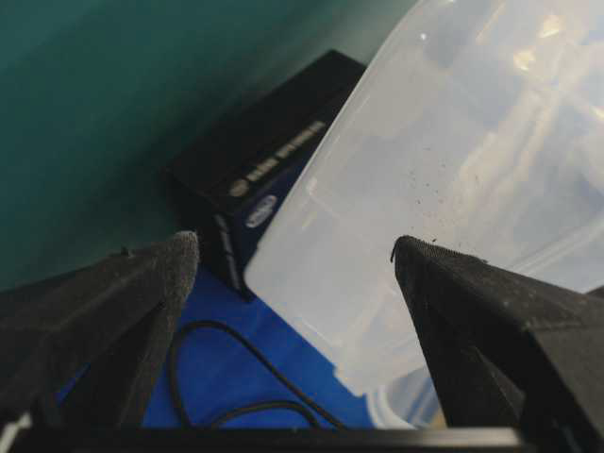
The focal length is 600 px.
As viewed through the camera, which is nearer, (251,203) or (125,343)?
(125,343)

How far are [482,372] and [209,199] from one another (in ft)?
0.640

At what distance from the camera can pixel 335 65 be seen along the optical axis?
1.204 feet

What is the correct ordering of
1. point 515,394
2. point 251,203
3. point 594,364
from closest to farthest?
point 594,364
point 515,394
point 251,203

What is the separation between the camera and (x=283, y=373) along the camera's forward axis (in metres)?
0.348

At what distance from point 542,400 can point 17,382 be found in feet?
0.255

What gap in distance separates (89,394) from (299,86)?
0.260m

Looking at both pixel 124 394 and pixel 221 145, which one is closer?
pixel 124 394

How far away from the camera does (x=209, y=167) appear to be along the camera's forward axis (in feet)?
1.040

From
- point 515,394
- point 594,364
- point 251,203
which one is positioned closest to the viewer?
point 594,364

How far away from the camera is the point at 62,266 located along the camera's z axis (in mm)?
355

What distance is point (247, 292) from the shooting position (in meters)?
0.366

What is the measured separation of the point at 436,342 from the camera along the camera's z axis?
5.38 inches

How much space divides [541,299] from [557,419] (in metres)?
0.025

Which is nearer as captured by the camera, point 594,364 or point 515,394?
point 594,364

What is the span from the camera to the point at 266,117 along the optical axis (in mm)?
339

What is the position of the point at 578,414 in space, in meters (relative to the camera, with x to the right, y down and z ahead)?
(0.041, 0.028, 0.086)

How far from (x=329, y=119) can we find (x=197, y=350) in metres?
0.156

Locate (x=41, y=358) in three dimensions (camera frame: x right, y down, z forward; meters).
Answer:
(-0.037, 0.020, 0.089)

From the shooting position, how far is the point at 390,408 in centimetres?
27.3

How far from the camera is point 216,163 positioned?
31.8 centimetres

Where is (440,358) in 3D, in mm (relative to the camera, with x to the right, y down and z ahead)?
(33, 30, 134)
